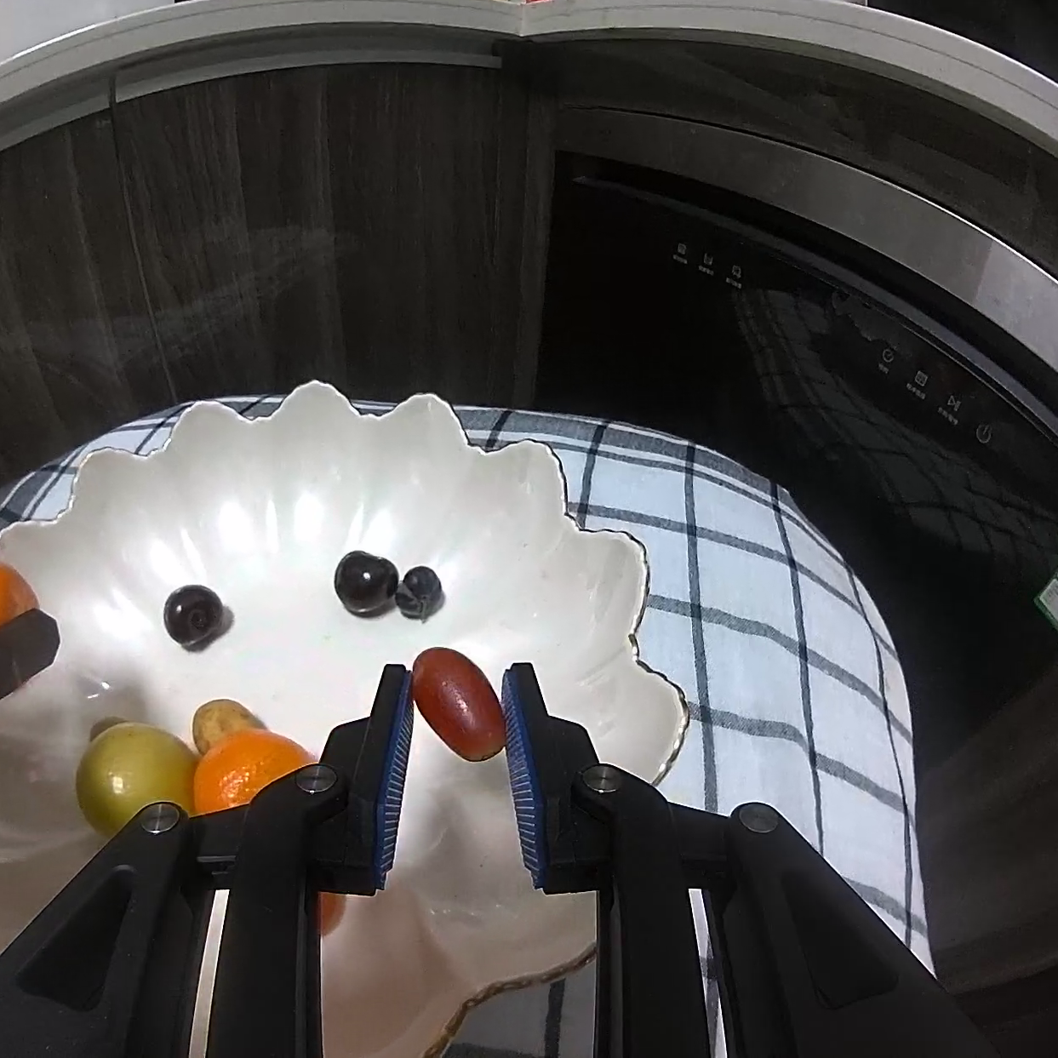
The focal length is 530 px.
| the red oval fruit at <455, 698> physical width (cm) | 1.7 |
| the red oval fruit at <455, 698> real-world length (cm) | 3.0 |
| the bowl camera range (cm) | 25.6 |
| point-to-point distance the green-yellow fruit at <134, 768>–the red oval fruit at <455, 698> (cm) | 11.2 |
